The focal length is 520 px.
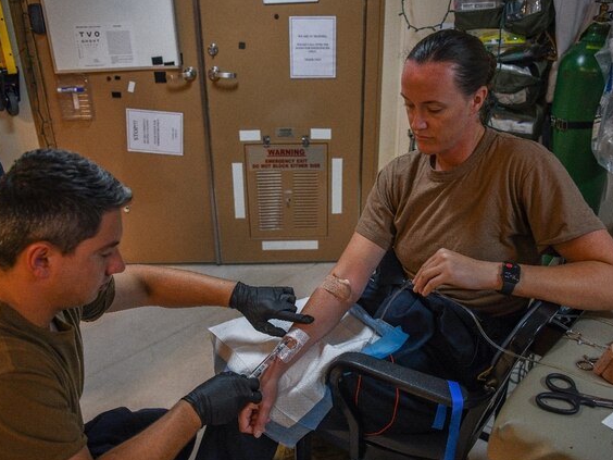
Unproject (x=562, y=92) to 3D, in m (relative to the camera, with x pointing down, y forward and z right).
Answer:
(-0.58, 2.19, 1.08)

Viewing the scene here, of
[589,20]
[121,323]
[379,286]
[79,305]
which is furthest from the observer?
[121,323]

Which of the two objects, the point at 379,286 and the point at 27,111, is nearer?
the point at 379,286

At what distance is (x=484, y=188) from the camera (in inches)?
52.4

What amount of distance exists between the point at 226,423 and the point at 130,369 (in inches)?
50.2

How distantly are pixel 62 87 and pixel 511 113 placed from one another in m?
2.33

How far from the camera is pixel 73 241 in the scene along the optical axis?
890 mm

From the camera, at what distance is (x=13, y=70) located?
8.84 feet

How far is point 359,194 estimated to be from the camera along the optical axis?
3.10 meters

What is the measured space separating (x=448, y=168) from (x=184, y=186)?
2022 mm

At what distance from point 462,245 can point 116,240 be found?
850mm

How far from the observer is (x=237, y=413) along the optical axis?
3.80 feet

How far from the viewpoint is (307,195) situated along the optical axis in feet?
10.2

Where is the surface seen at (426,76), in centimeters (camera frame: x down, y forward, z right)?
(-37, 125, 29)

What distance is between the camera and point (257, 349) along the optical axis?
4.36ft

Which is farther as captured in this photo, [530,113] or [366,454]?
[530,113]

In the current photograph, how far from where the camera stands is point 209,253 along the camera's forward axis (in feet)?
10.7

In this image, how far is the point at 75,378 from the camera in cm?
108

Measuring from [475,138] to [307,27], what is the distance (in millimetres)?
1651

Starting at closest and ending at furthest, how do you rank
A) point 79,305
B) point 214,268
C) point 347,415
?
point 79,305
point 347,415
point 214,268

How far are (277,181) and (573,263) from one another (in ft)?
6.72

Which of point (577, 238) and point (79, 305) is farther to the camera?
point (577, 238)

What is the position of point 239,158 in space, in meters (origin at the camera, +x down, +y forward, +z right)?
(-0.41, 3.00, -0.38)
